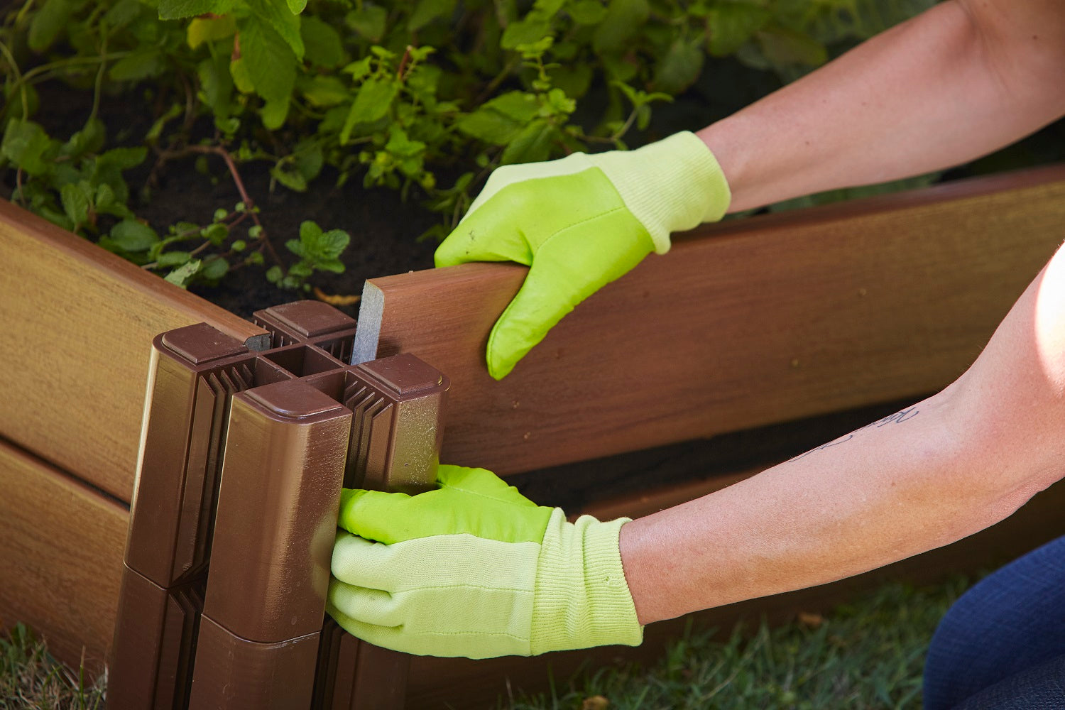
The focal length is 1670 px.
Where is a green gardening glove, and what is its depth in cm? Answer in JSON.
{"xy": [477, 573], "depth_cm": 106.7}
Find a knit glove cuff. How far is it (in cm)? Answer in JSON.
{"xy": [581, 588], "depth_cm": 106.9}
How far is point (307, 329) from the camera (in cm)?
112.2
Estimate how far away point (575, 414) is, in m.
1.27
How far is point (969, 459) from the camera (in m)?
0.97
